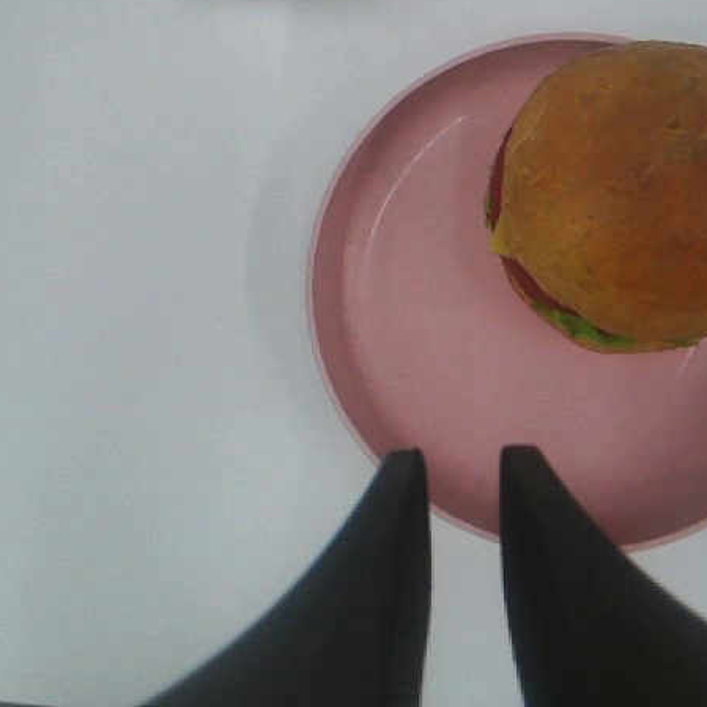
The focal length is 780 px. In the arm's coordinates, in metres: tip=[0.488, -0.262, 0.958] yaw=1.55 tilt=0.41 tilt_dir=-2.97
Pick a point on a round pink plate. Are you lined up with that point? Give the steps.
Round pink plate: pixel (440, 364)
Going straight down, the gripper lands at: (477, 394)
Gap right in the picture ≈ -0.015 m
Gap up in the picture ≈ 0.013 m
Picture right, in the arm's axes = (cos(yaw), sin(yaw)) = (cos(1.55), sin(1.55)) = (0.021, 1.000)
Picture up, in the arm's axes = (-sin(yaw), cos(yaw)) = (-1.000, 0.021)
Move = gap right * picture right + gap up * picture up = -0.015 * (0.021, 1.000) + 0.013 * (-1.000, 0.021) = (-0.013, -0.015) m
Target = tip + move = (0.488, -0.262) + (-0.013, -0.015) = (0.475, -0.277) m
Distance to move = sqrt((-0.013)^2 + (-0.015)^2) = 0.01985 m
Lined up (within 0.02 m)? 0.01985 < 0.02, so yes
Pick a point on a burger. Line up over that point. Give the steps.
Burger: pixel (649, 203)
Going straight down, the gripper lands at: (477, 394)
Gap right in the picture ≈ 0.054 m
Gap up in the picture ≈ 0.065 m
Picture right, in the arm's axes = (cos(yaw), sin(yaw)) = (cos(1.55), sin(1.55)) = (0.021, 1.000)
Picture up, in the arm's axes = (-sin(yaw), cos(yaw)) = (-1.000, 0.021)
Move = gap right * picture right + gap up * picture up = 0.054 * (0.021, 1.000) + 0.065 * (-1.000, 0.021) = (-0.064, 0.055) m
Target = tip + move = (0.488, -0.262) + (-0.064, 0.055) = (0.424, -0.207) m
Distance to move = sqrt((-0.064)^2 + 0.055^2) = 0.084 m
Lined up already (within 0.02 m)? 0.084 >= 0.02, so no
